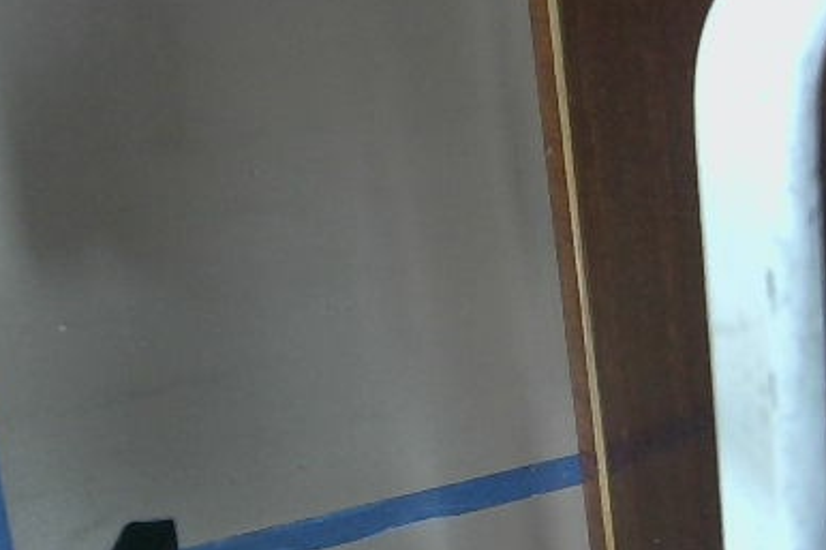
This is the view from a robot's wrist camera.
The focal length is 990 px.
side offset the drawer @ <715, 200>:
1.0in right
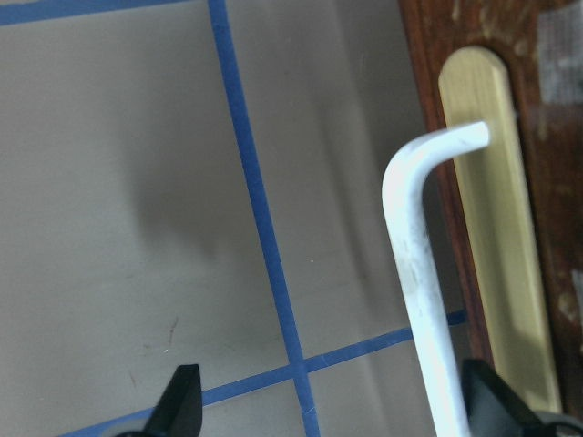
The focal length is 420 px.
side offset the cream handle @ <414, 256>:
1.2in right
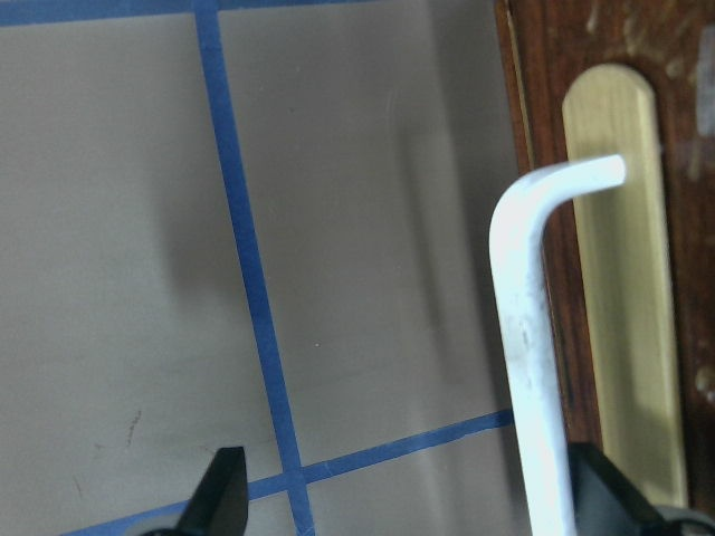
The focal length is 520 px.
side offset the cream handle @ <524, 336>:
1.3in right
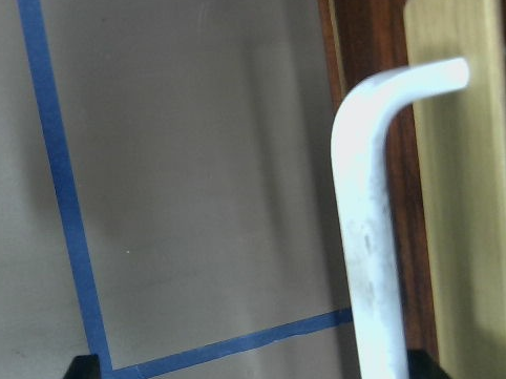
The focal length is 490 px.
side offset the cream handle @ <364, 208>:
1.2in right
